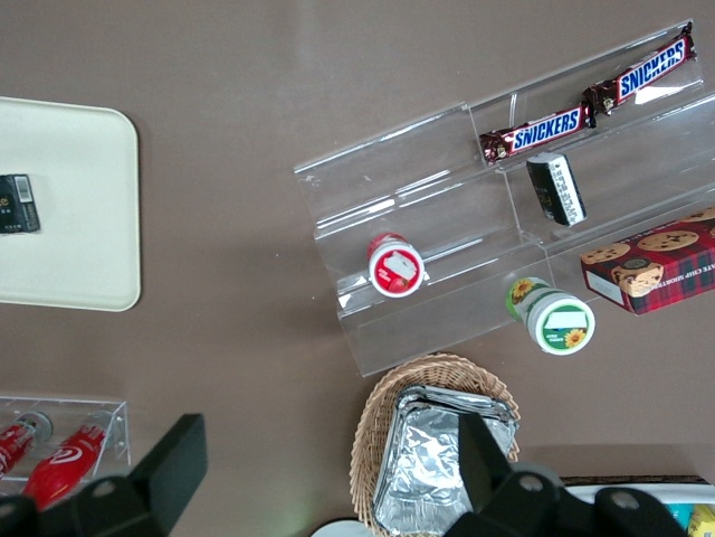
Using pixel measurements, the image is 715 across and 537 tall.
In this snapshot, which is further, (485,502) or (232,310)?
(232,310)

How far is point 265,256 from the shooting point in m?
0.580

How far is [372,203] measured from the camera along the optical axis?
1.832ft

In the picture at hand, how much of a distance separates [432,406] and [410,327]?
126mm

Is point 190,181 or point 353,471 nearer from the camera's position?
point 190,181

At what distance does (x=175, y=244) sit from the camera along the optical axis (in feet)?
1.884

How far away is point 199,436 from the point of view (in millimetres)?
133

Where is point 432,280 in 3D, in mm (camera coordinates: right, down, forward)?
(88, 19, 573)

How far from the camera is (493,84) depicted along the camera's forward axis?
534 millimetres

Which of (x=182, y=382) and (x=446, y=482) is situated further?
(x=182, y=382)

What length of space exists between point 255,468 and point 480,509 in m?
0.636

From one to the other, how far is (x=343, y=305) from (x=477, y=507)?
1.499 feet

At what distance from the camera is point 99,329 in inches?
23.69

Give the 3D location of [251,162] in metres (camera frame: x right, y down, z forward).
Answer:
(-0.140, -0.127, 0.550)

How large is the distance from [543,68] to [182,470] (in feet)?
1.854

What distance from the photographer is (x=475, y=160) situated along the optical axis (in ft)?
1.813

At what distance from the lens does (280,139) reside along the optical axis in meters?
0.543

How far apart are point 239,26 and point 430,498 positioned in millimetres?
617

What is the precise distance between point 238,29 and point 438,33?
231 mm

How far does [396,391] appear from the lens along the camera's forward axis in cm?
60.6

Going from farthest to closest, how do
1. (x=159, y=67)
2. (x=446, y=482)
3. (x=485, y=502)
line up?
(x=446, y=482) > (x=159, y=67) > (x=485, y=502)

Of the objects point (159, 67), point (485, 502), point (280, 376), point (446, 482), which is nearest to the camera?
point (485, 502)

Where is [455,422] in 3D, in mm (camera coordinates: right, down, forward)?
(117, 203, 574)
